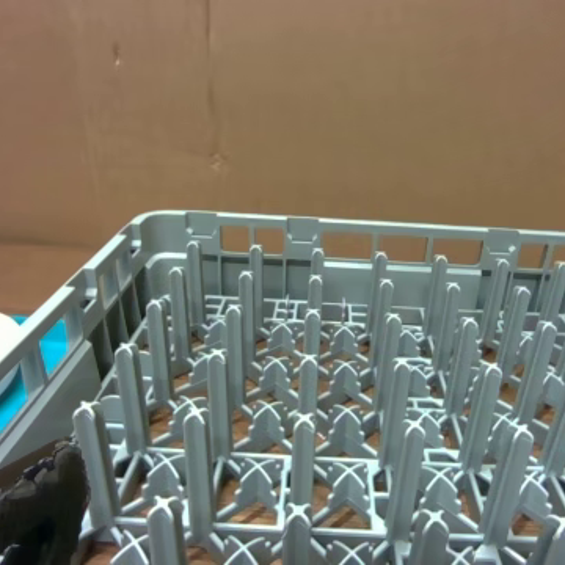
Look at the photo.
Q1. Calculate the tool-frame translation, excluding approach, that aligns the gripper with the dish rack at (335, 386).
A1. Right 0.1 inches, down 6.2 inches

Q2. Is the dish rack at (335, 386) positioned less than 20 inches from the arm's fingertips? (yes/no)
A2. Yes

